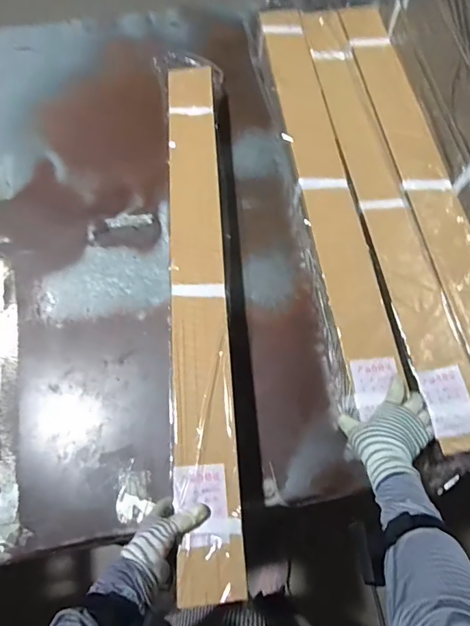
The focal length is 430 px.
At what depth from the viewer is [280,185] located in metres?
0.943

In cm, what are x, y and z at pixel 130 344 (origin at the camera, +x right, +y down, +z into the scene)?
(-19.3, 5.9, 80.1)

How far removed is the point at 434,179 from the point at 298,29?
479 mm

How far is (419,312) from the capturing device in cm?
73.6

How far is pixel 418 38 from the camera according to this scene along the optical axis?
2.884 ft

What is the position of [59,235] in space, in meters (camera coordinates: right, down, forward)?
(-0.358, -0.158, 0.886)

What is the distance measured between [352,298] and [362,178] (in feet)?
0.892

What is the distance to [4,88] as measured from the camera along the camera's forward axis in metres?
1.048

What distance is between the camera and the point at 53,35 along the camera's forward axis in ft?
3.606

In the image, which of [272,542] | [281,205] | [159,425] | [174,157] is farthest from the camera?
[272,542]

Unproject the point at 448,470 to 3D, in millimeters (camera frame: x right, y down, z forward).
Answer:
(351, 260, 716)

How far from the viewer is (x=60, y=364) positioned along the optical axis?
0.795m

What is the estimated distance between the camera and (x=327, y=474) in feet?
2.393

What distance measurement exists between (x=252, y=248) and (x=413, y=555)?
59.8cm

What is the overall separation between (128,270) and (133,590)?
544 millimetres

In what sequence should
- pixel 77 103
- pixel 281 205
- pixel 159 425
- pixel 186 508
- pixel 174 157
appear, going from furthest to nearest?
pixel 77 103
pixel 281 205
pixel 174 157
pixel 159 425
pixel 186 508

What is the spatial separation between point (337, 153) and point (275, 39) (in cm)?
33.3

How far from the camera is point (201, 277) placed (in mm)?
816

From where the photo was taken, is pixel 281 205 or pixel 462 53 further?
pixel 281 205

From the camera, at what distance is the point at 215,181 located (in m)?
0.829

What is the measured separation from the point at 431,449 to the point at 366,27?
919mm

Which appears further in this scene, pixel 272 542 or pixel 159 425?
pixel 272 542
